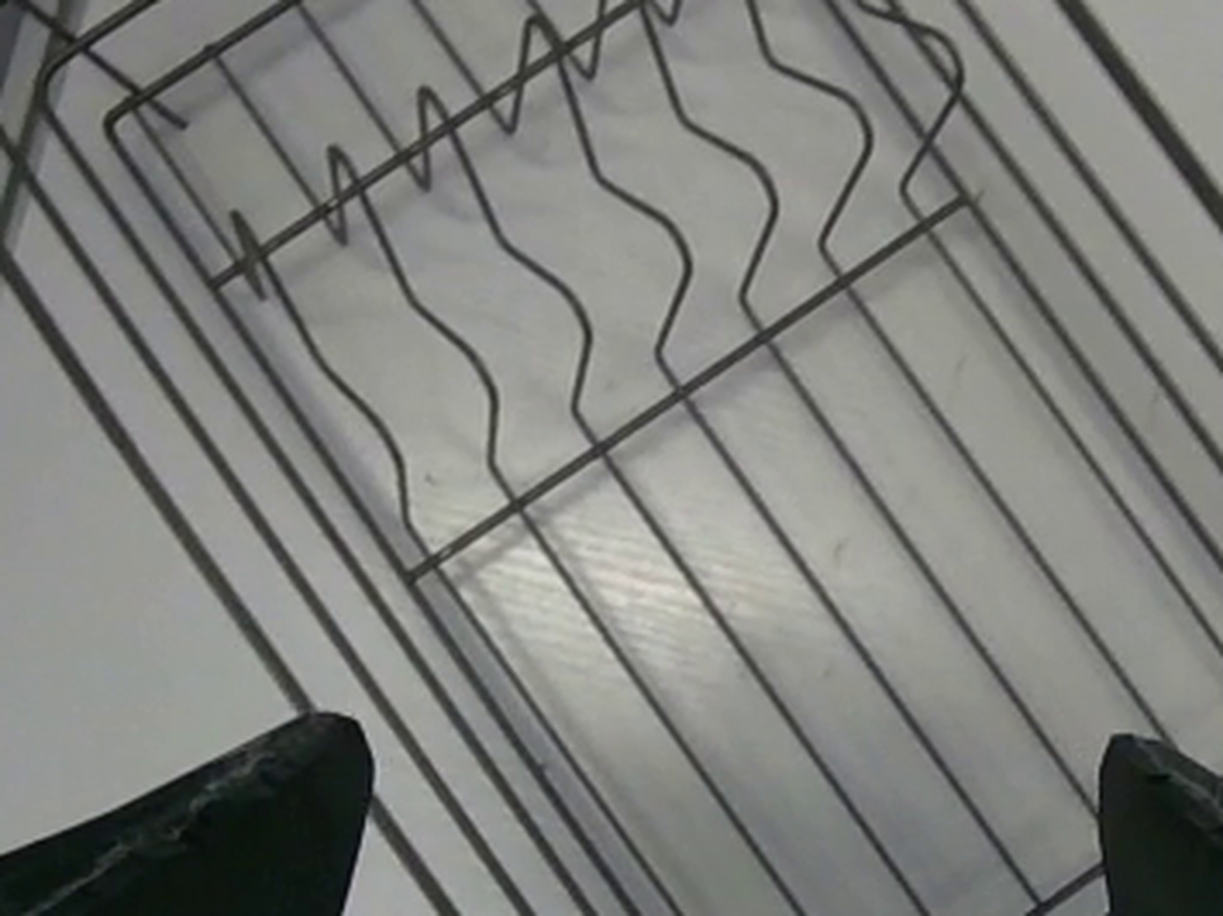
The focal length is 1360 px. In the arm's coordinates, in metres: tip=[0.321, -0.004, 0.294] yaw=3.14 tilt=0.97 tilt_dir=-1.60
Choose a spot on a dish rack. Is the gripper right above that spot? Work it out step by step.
Dish rack: at (608, 239)
Going straight down, the gripper lands at: (726, 733)
Offset right in the image ~ -0.039 m
Offset up in the image ~ 0.156 m
Image right, in the arm's axes = (cos(yaw), sin(yaw)) = (cos(3.14), sin(3.14)) = (-1.000, 0.002)
Image up, in the arm's axes = (-sin(yaw), cos(yaw)) = (-0.002, -1.000)
Move = offset right * image right + offset up * image up = -0.039 * (-1.000, 0.002) + 0.156 * (-0.002, -1.000) = (0.039, -0.156) m
Target = tip + move = (0.321, -0.004) + (0.039, -0.156) = (0.360, -0.160) m
Distance to move = sqrt(0.039**2 + (-0.156)**2) = 0.161 m
Lined up (within 0.02 m)? 0.161 >= 0.02, so no
